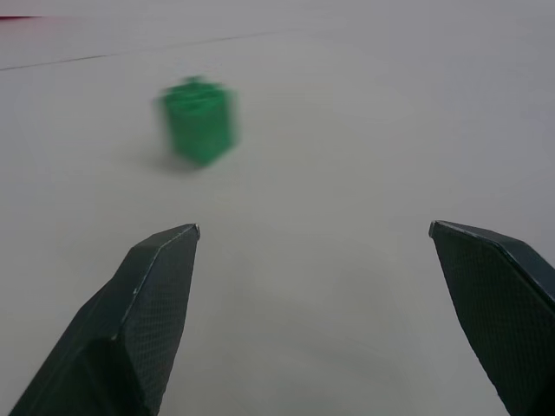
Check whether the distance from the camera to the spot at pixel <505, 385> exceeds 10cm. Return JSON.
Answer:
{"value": false}
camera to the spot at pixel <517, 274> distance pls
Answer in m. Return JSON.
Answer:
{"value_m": 0.066}
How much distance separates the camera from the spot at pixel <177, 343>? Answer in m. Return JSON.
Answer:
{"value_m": 0.080}
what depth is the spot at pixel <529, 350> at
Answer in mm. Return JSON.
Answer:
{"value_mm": 62}
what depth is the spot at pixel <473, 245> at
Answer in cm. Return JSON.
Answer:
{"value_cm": 8.0}
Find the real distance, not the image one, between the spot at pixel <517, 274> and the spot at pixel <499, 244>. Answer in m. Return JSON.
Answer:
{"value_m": 0.009}
